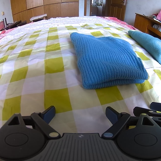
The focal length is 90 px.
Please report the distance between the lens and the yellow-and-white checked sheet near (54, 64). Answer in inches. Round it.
10 in

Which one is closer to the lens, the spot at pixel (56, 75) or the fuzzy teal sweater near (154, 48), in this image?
the spot at pixel (56, 75)

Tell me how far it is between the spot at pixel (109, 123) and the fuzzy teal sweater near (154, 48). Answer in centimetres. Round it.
36 cm

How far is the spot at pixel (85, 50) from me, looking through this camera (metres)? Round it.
0.21 m

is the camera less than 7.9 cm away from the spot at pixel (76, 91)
no

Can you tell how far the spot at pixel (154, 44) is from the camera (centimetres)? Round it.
28 cm

